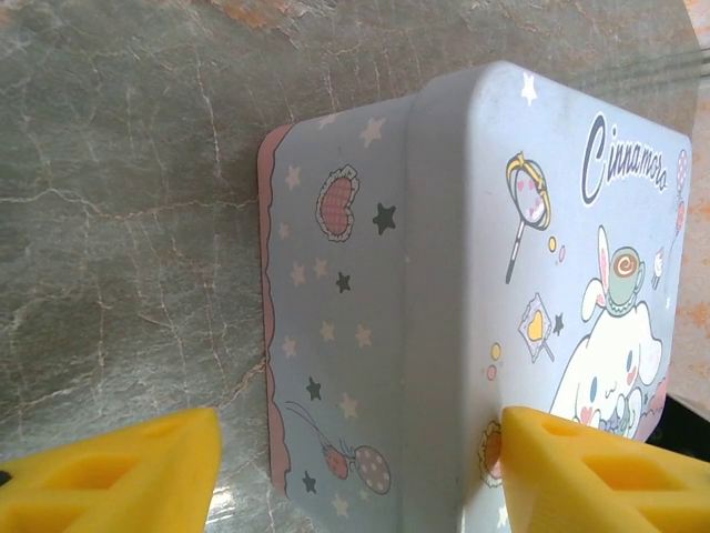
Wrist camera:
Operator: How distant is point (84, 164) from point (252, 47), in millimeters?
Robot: Roughly 58 millimeters.
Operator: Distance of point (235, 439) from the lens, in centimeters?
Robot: That's 13.4 centimeters.
